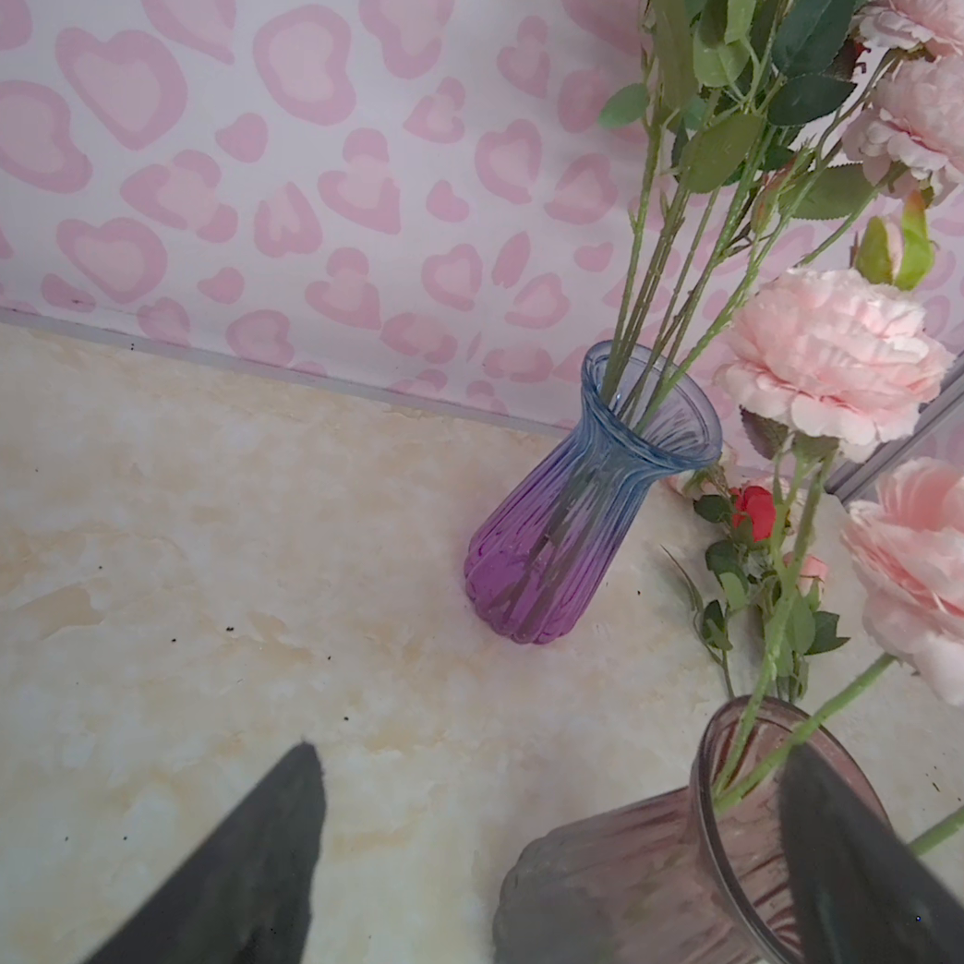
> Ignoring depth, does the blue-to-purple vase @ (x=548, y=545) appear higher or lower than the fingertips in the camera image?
Higher.
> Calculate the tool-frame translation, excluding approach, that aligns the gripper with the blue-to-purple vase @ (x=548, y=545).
Right by 0.5 centimeters, down by 18.4 centimeters.
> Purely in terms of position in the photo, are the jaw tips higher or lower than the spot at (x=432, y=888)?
Higher.
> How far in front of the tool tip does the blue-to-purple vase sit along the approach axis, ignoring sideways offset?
30.2 centimeters.
